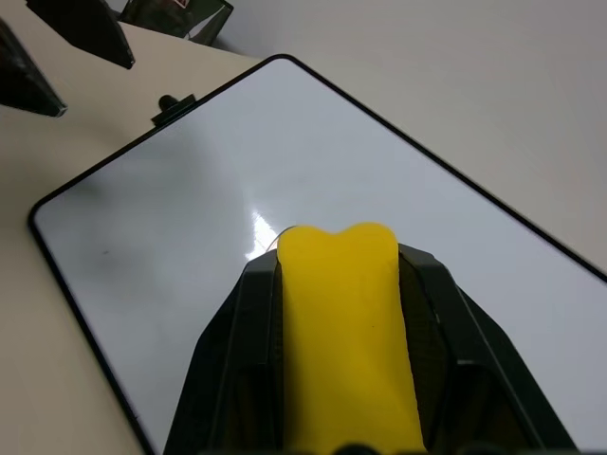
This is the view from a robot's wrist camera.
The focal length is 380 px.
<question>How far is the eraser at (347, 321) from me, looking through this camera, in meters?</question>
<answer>Roughly 0.084 meters.</answer>
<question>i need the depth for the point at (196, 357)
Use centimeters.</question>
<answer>6.5 centimeters.</answer>
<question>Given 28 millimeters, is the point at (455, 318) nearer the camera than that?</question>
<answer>no</answer>
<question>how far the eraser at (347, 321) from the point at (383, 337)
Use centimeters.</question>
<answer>Roughly 0.9 centimeters.</answer>
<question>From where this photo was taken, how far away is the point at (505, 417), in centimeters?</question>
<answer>Maybe 5.7 centimeters.</answer>
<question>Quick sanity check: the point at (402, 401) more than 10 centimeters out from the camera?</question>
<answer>no</answer>
